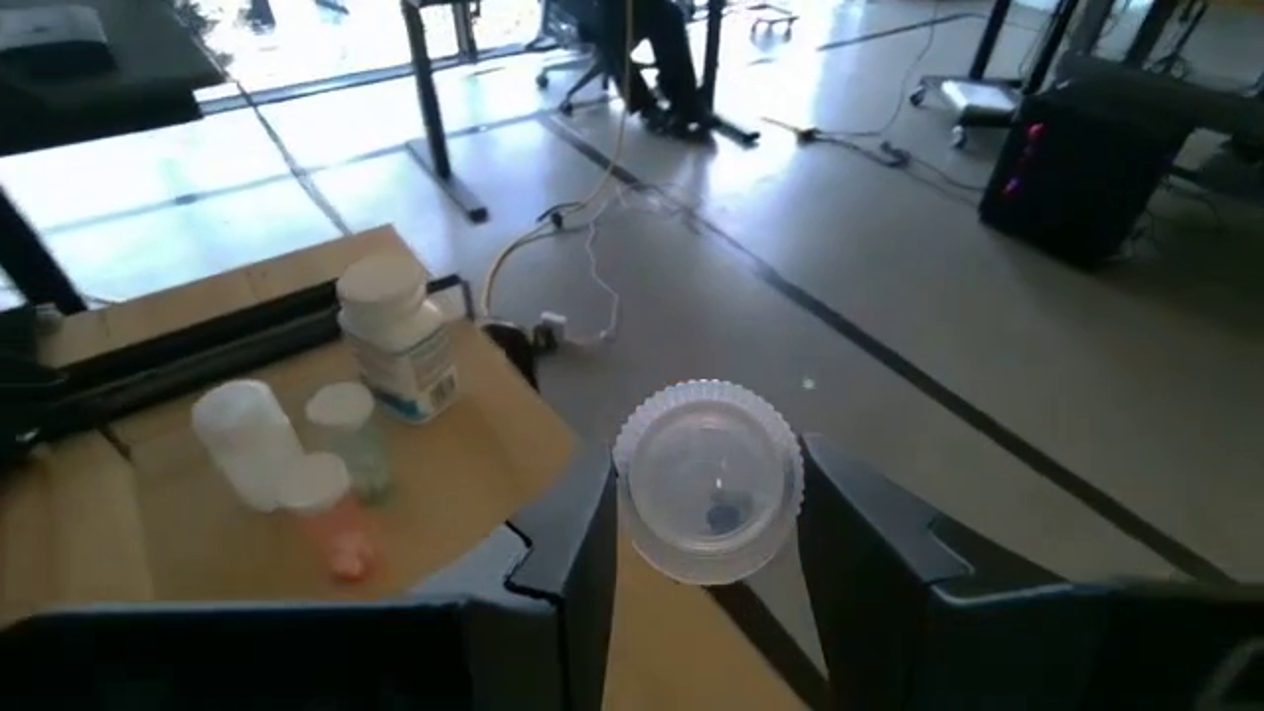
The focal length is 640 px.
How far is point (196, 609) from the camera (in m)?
0.04
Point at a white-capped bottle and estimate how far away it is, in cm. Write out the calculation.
Location: (710, 484)
Opposite edges: (708, 380), (708, 583)
Span in pixels = 583 - 380 = 203 px
True span ≈ 3.3 cm
Depth = focal length · true span / span in pixels = 640 · 3.3 / 203 = 10.4 cm
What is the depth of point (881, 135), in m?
3.26
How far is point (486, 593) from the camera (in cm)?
5.8
